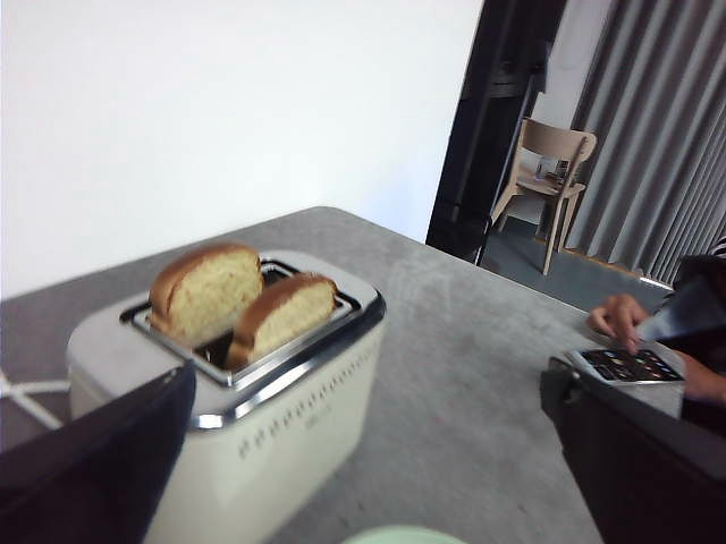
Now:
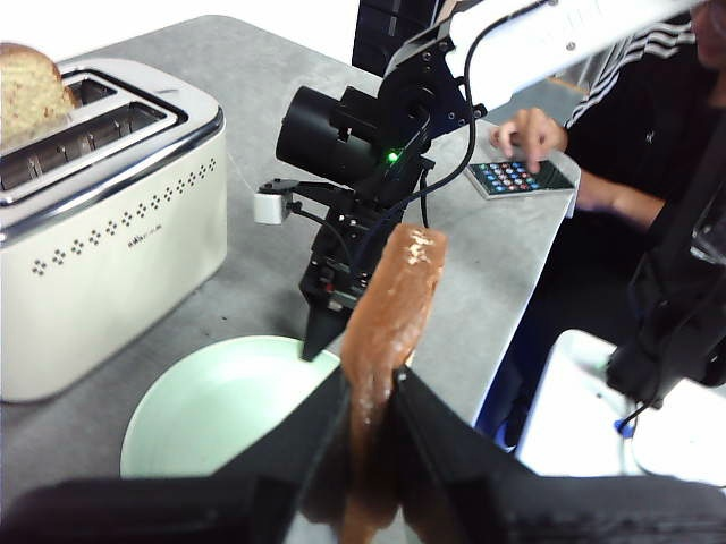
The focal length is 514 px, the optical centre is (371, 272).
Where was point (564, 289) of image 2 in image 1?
hidden
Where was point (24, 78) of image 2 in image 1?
[237, 269]
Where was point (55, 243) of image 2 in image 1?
[260, 424]
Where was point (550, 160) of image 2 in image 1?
[651, 349]
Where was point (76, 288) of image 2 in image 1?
[259, 468]
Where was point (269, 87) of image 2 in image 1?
[376, 270]
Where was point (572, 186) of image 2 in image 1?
[679, 377]
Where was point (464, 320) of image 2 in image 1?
hidden
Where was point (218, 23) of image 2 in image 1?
[327, 213]
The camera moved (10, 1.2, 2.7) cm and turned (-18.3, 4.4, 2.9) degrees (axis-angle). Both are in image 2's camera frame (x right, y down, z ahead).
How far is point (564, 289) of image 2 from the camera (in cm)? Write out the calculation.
In image 1: hidden, so can't triangulate
Depth by eye ≈ 103.2 cm
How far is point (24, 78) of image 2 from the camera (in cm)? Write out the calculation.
In image 1: (237, 269)
Lens distortion: small
Without the rotation = (237, 269) rotated by (18.3, -4.4, -2.9) degrees = (181, 105)
Disparity in x = 181 - 24 = 157 px
Pixels from centre = 181 - 371 = -190 px
Depth = (focal length · move right - pixels from centre · move ahead) / disparity = (514 · 10 - (-190) · 2.7) / 157 = (5140 - (-513)) / 157 = 5653 / 157 = 36.0 cm
